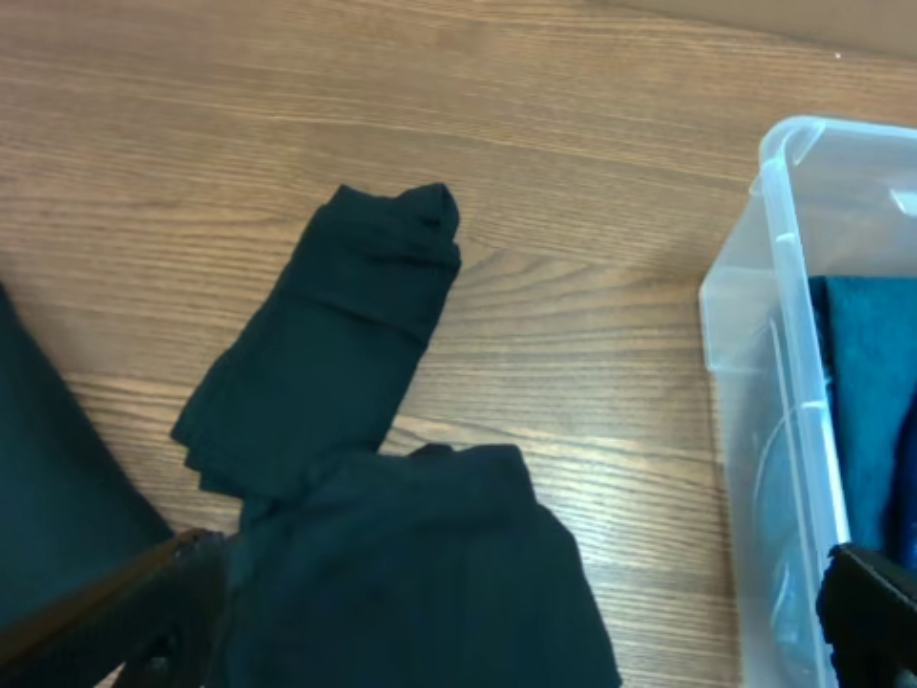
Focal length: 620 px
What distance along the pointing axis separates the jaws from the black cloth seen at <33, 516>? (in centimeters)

14.7

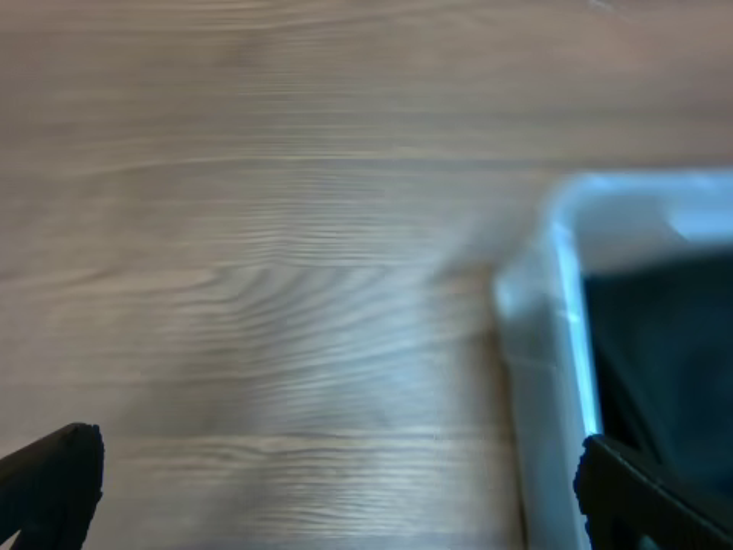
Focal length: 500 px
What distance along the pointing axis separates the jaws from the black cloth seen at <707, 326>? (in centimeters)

14.8

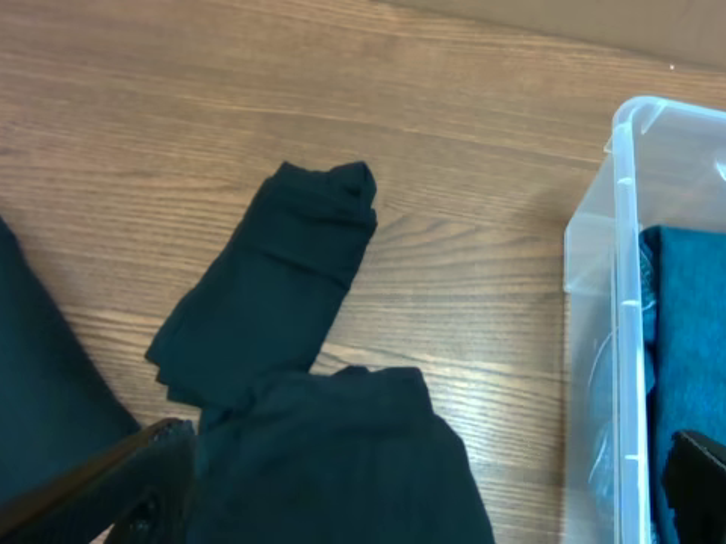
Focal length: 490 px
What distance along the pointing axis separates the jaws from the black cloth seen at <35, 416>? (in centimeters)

14.5

